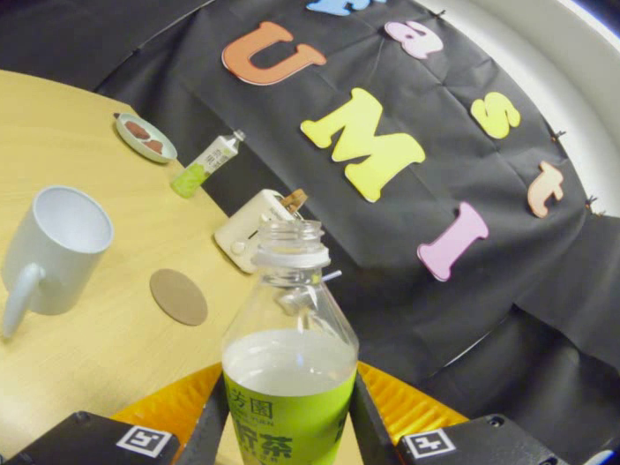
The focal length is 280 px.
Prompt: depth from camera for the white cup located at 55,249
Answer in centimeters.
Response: Around 14.3 cm

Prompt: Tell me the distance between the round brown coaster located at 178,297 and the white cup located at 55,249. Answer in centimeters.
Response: Around 23.8 cm

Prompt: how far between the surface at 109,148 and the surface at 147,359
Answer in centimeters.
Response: Around 52.0 cm

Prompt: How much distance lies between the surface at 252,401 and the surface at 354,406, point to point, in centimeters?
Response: Around 4.8 cm

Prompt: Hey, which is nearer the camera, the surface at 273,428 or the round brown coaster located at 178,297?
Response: The surface at 273,428

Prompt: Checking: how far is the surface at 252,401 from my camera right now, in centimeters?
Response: Around 9.4 cm

